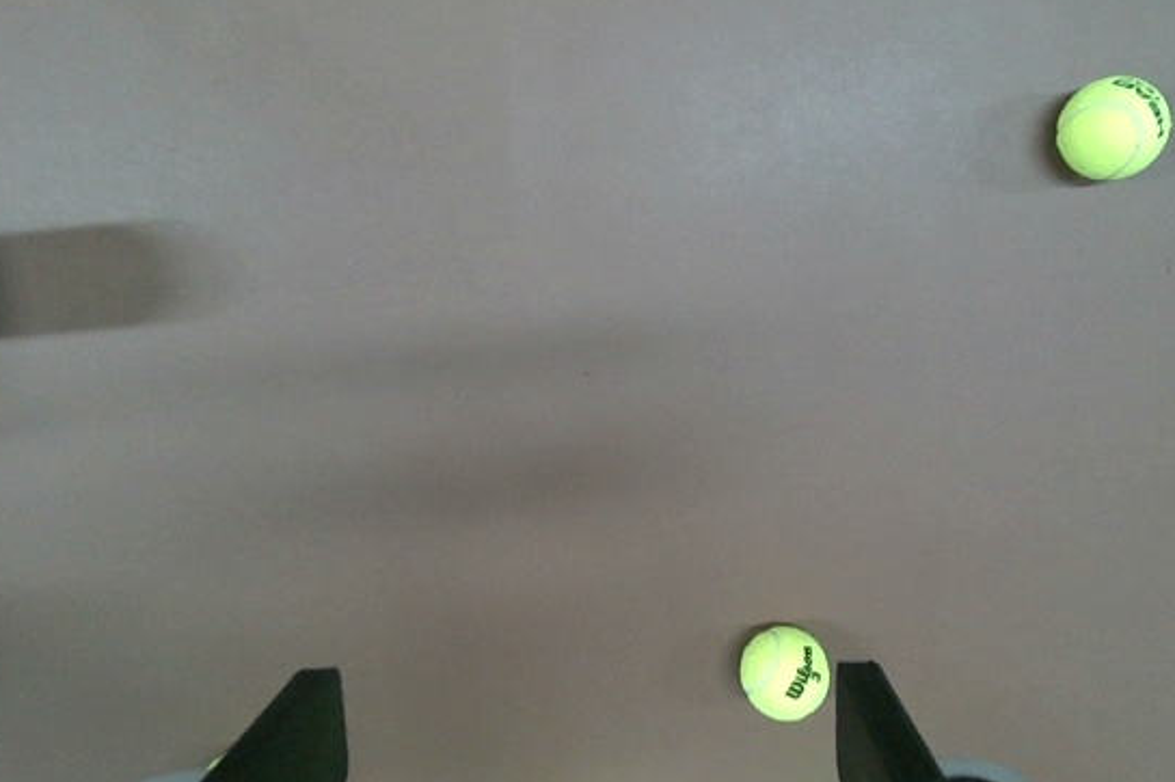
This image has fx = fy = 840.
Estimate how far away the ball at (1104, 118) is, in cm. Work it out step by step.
Physical size ~ 6.5 cm
Endpoints: (1078, 92), (1150, 164)
Size in pixels = sqrt((1150 - 1078)**2 + (164 - 92)**2) = 102 px
Distance = focal length * physical size / size in pixels = 840 * 6.5 / 102 = 53.5 cm
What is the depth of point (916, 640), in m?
0.66
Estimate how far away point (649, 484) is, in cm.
65.0
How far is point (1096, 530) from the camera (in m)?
0.64
